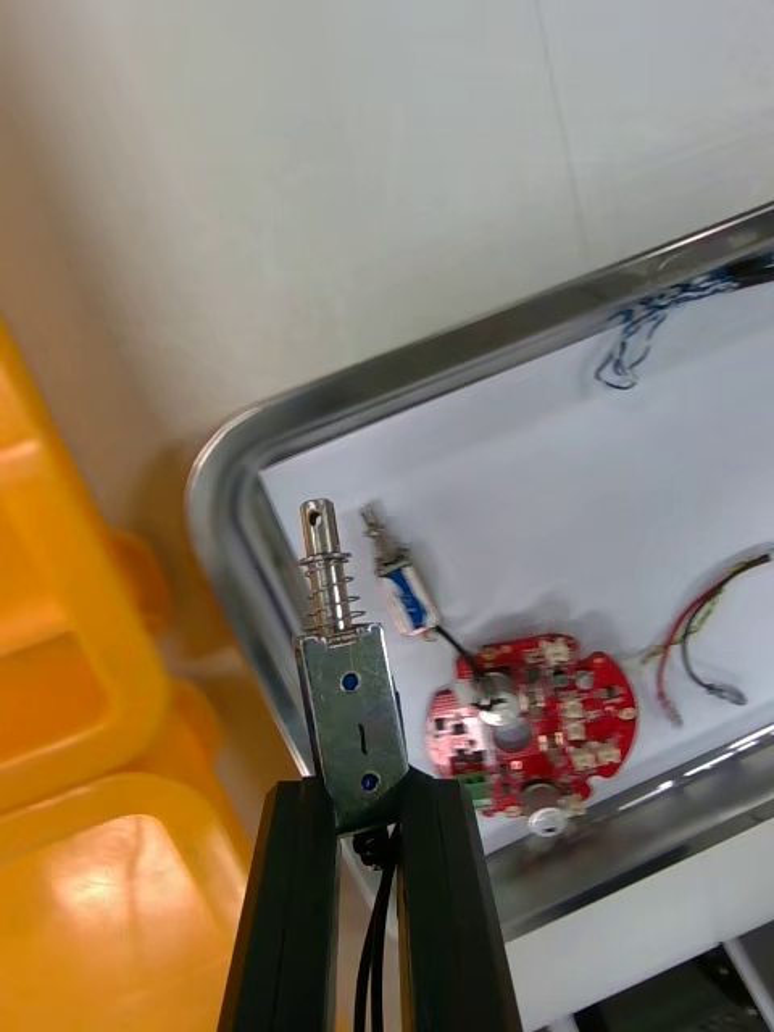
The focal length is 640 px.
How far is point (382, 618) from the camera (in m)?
0.25
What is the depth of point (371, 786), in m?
0.10
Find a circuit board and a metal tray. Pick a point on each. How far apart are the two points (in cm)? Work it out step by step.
Circuit board: at (563, 721), depth ≈ 26.8 cm
Metal tray: at (258, 582), depth ≈ 22.2 cm
Difference across the image ≈ 13.7 cm
Depth difference = 26.8 − 22.2 = 4.6 cm
Distance = √(difference across the image² + depth difference²) = √(13.7² + 4.6²) = 14.5 cm
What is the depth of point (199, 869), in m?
0.19
